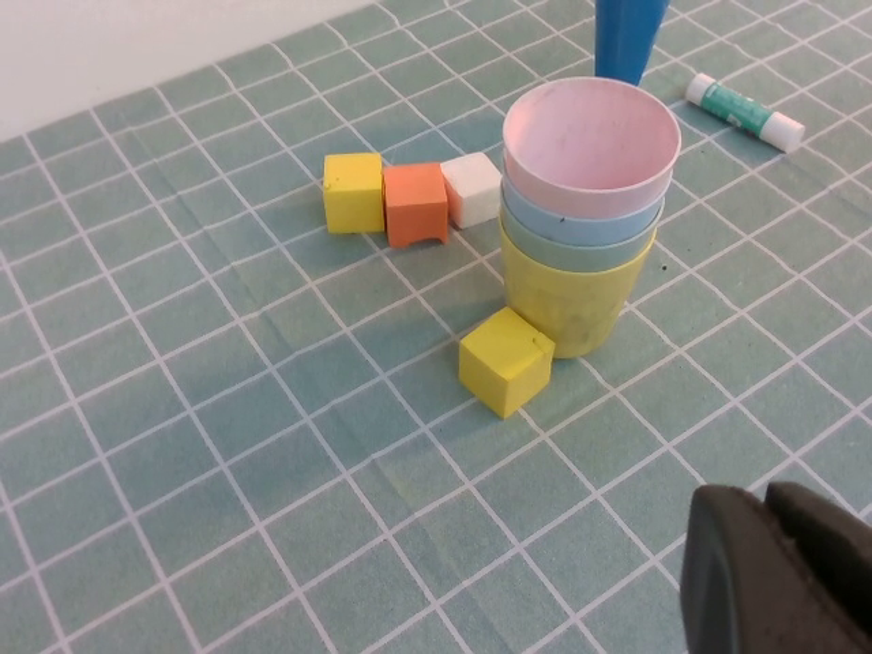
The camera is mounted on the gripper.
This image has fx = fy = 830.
**Question:** Who is nearer to the camera, the light blue cup @ x=559, y=228 or the glue stick?
[A] the glue stick
[B] the light blue cup
**Answer:** [B]

**Question:** Is the width of the pink cup @ x=592, y=142 above 5 centimetres?
[A] No
[B] Yes
**Answer:** [B]

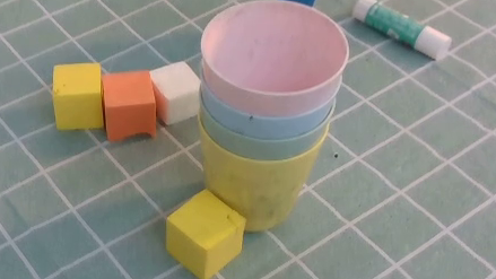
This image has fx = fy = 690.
**Question:** Who is nearer to the camera, the glue stick or the light blue cup @ x=253, y=148?
[A] the glue stick
[B] the light blue cup
**Answer:** [B]

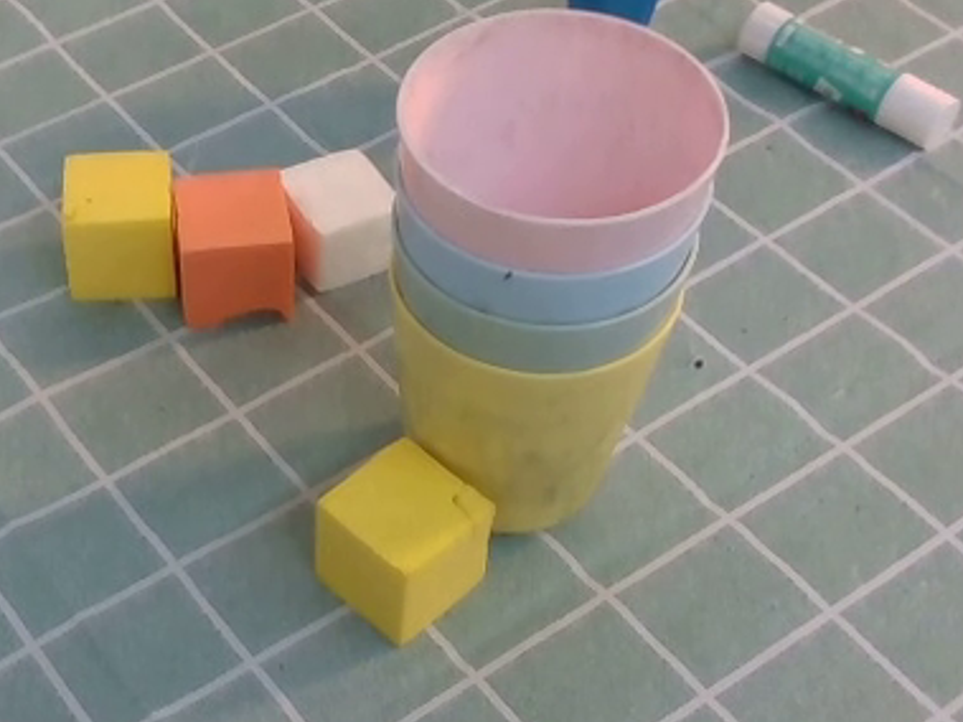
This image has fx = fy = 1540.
**Question:** Who is nearer to the camera, the light blue cup @ x=519, y=296 or the glue stick?
[A] the glue stick
[B] the light blue cup
**Answer:** [B]

